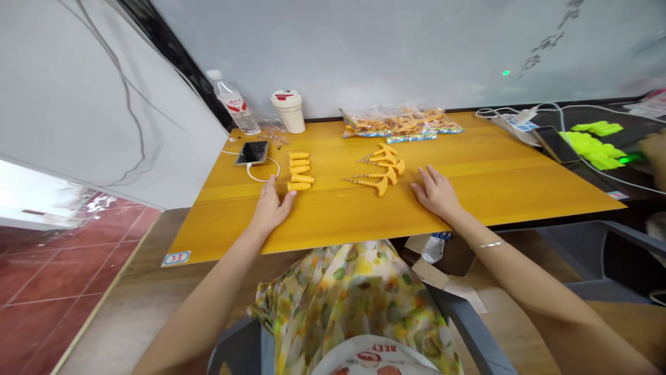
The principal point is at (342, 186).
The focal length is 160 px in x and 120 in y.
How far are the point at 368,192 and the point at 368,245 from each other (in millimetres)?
197

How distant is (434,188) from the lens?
0.355 meters

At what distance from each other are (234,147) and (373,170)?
0.456m

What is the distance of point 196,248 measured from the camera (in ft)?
1.130

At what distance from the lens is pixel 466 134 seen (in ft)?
1.859

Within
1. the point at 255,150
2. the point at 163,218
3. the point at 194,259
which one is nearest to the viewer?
the point at 194,259

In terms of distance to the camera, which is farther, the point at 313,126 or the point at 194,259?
the point at 313,126

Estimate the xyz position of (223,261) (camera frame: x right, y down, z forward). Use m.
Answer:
(-0.197, 0.165, 0.272)

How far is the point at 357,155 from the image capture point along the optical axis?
19.78 inches

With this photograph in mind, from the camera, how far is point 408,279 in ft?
1.418

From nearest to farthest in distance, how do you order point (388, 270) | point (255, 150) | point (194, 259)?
point (194, 259), point (388, 270), point (255, 150)

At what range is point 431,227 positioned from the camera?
0.361 metres

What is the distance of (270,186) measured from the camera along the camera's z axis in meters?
0.352

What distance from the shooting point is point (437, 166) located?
1.520 ft

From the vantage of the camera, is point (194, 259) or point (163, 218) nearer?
point (194, 259)

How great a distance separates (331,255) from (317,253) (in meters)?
0.115

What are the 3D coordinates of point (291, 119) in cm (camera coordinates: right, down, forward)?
(-16.6, -28.4, 52.7)

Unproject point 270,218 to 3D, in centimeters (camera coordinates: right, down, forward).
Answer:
(-14.1, 8.3, 31.9)

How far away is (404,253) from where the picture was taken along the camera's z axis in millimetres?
933

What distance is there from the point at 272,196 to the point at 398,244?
2.842 ft

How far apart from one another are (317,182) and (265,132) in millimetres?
363

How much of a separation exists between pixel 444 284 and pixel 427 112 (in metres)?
0.944
